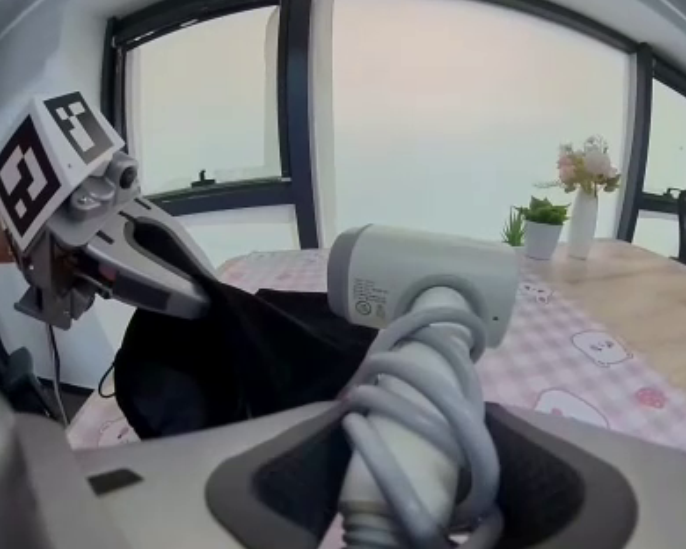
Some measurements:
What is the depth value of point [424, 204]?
43.1 in

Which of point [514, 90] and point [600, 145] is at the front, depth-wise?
point [600, 145]

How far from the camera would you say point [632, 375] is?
7.3 in

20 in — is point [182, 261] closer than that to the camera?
yes

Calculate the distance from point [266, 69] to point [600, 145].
47.1 in

